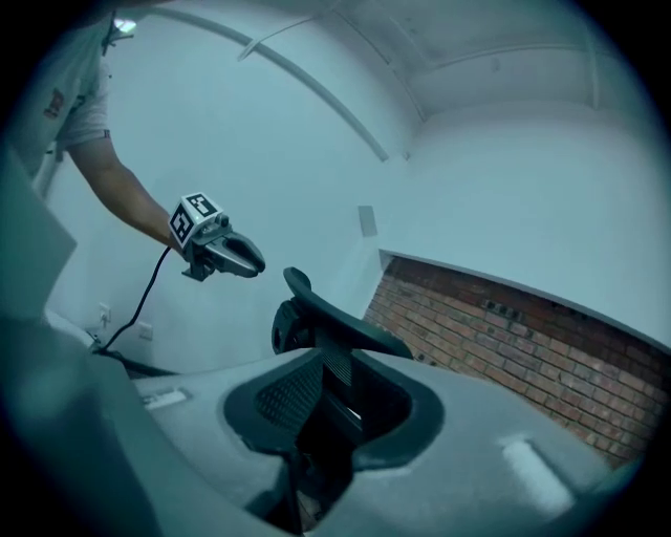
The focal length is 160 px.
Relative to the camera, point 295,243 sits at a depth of 99 centimetres.
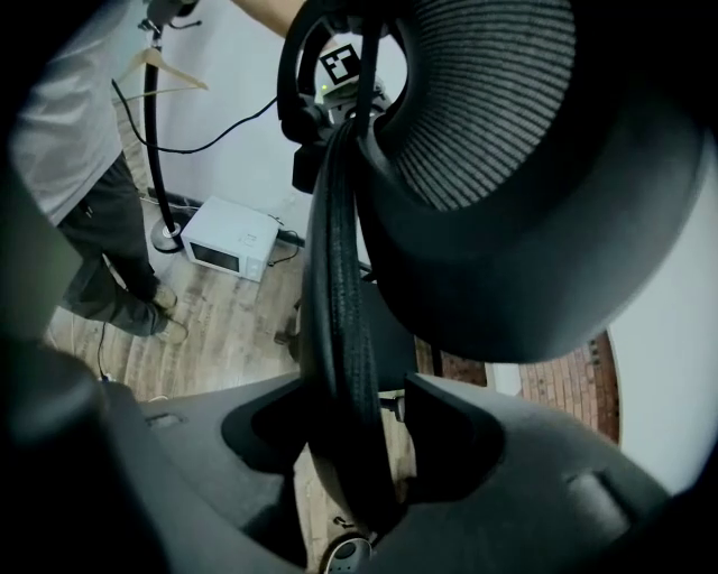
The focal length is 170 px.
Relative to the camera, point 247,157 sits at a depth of 66 centimetres.
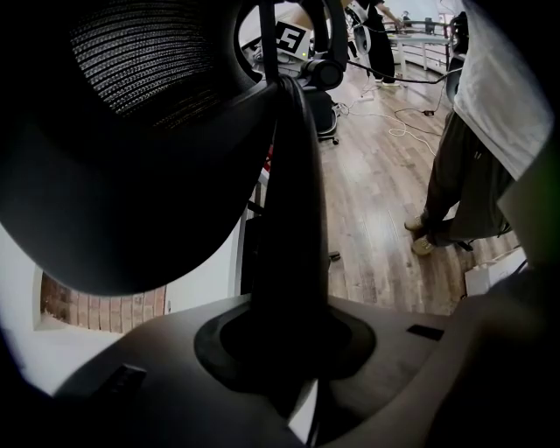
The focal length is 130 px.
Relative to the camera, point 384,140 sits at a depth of 102 centimetres.
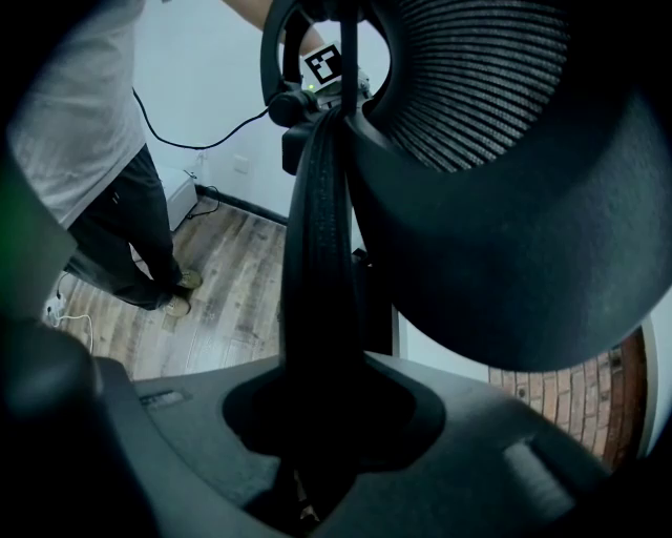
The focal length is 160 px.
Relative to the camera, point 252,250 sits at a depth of 105 centimetres.
